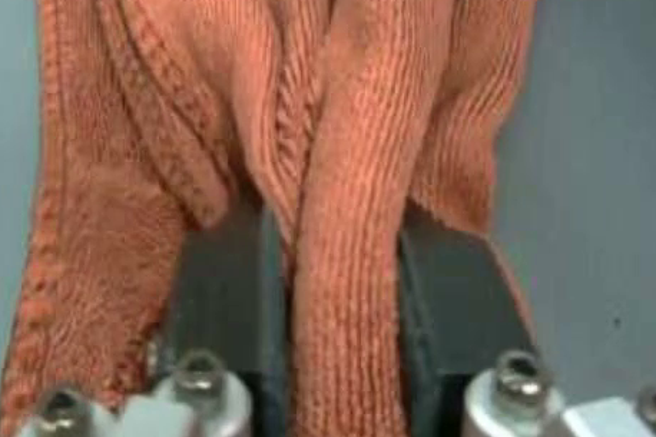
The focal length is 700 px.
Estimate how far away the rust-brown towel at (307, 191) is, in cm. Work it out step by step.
Physical size: about 8.8 cm
Edge pixels: (40, 154), (487, 216)
Size in the image = sqrt((487 - 40)^2 + (216 - 154)^2) = 451 px
Distance from the camera = focal length * physical size / size in the image = 700 * 8.8 / 451 = 13.7 cm
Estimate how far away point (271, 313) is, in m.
0.103
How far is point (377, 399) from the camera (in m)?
0.102
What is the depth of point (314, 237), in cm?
11.4
